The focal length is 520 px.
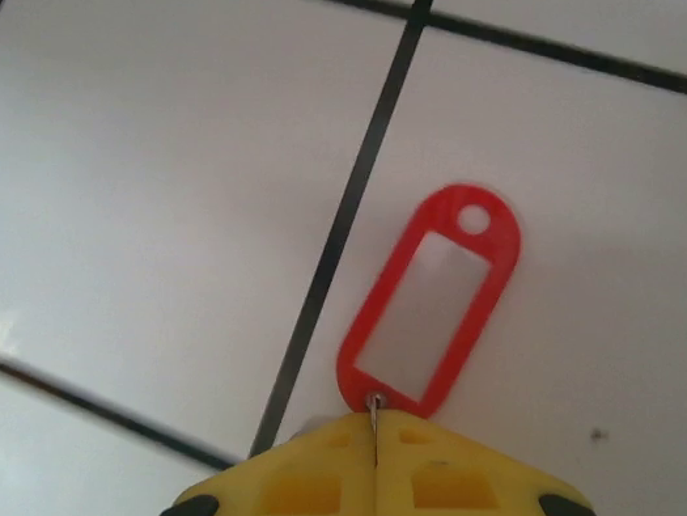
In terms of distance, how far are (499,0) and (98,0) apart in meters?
0.091

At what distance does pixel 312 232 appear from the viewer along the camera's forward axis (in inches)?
4.14

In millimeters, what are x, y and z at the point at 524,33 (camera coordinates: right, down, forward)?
(37, -46, 102)

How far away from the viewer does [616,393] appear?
0.301 ft

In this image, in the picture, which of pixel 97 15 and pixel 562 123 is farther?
pixel 97 15

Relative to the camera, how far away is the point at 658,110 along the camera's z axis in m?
0.096

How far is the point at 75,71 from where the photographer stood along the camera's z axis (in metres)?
0.120

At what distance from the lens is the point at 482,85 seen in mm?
103

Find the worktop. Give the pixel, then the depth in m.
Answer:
[143,193], 0.113 m

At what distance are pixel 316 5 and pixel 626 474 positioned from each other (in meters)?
0.111

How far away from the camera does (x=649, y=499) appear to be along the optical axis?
8.9cm

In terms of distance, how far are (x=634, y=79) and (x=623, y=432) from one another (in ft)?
0.220

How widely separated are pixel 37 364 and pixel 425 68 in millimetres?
103

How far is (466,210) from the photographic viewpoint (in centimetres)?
10.0

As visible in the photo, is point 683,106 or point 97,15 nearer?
point 683,106

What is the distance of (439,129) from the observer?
4.06 inches

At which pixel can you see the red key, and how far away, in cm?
(431, 297), 9.9 cm

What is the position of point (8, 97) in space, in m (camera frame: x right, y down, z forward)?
(-0.078, -0.037, 0.122)
